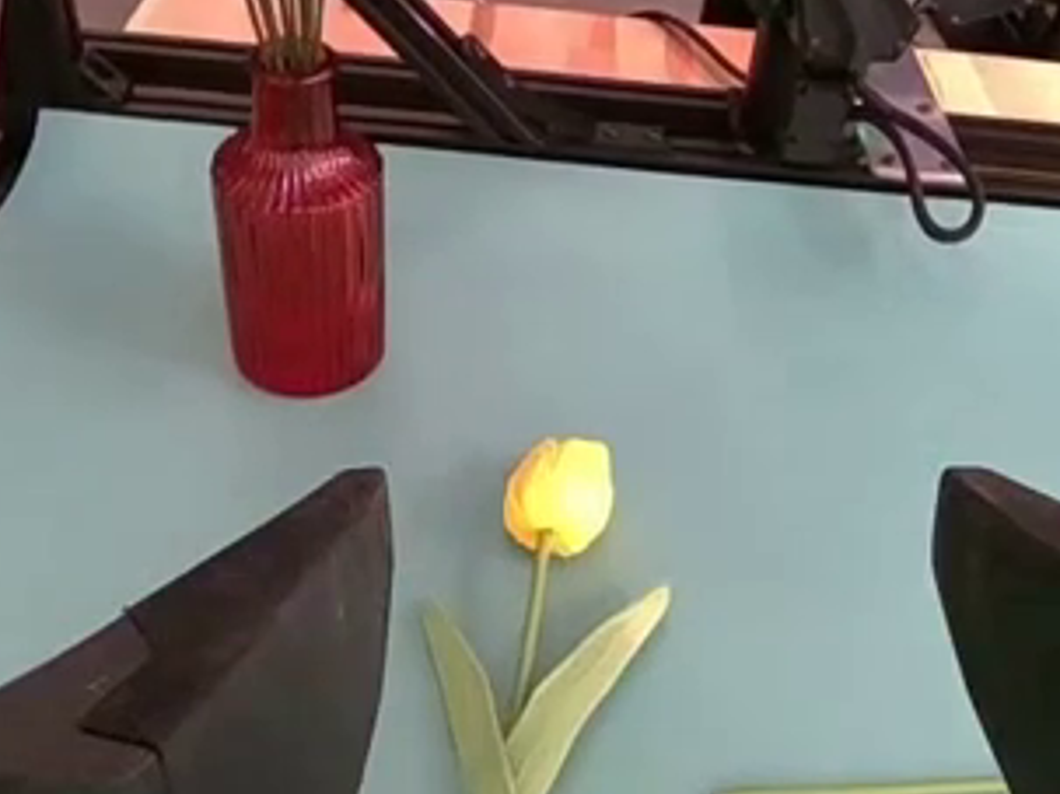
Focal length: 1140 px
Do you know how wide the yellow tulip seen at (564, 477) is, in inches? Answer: 1.4 inches.
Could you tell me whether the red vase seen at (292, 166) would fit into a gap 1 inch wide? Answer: No.
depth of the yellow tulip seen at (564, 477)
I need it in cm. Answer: 36.7 centimetres.
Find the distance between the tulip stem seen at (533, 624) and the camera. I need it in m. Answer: 0.357 metres.
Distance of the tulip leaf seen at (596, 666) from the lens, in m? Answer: 0.330 metres.
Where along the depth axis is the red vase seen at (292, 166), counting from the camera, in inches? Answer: 14.7 inches.
